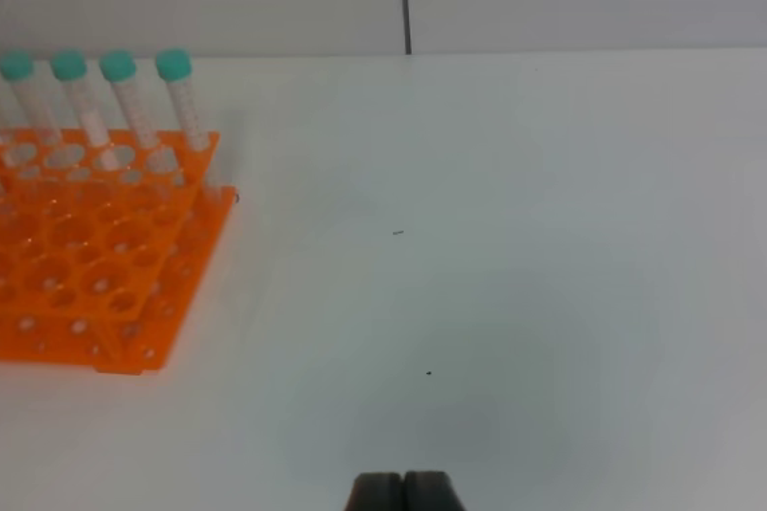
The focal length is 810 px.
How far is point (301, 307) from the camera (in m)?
0.52
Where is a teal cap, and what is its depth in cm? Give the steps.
Location: (173, 61)
Edges: (157, 68), (189, 60)
Apparent size = sqrt((189 - 157)^2 + (68 - 60)^2) = 33 px
Physical size ≈ 2.0 cm
Distance = focal length * physical size / apparent size = 810 * 2.0 / 33 = 49.1 cm
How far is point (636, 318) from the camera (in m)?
0.49
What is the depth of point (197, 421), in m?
0.47
